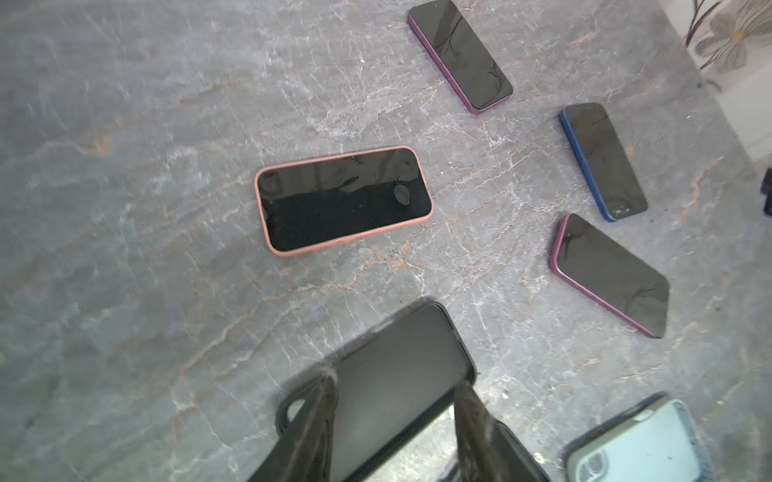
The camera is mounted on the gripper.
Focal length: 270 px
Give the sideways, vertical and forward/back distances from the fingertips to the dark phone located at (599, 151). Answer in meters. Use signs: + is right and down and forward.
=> [0.259, -0.028, 0.281]
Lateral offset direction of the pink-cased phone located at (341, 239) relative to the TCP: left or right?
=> left
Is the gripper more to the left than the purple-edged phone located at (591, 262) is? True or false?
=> True.
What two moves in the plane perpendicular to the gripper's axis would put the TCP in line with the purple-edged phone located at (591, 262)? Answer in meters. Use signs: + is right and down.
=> [0.211, 0.062]
